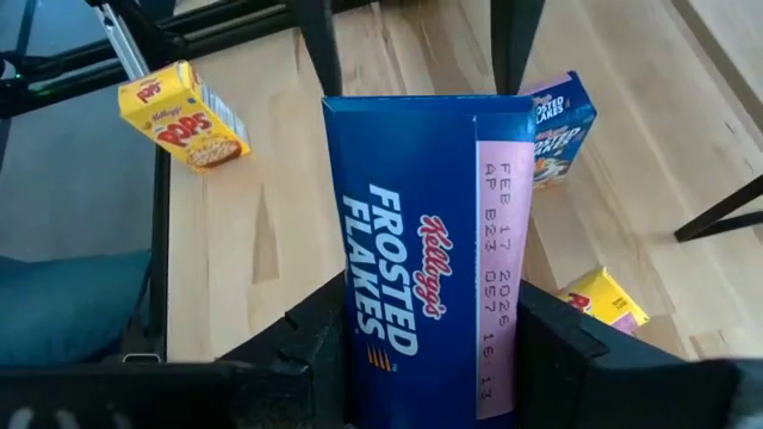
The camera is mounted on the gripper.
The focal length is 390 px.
| the yellow cereal box at <171, 106> width across (cm) | 8.1 |
| the yellow cereal box at <171, 106> len (cm) | 12.4 |
| distant one of the yellow cereal box at <171, 106>, the blue cereal box at <433, 154> | yellow cereal box |
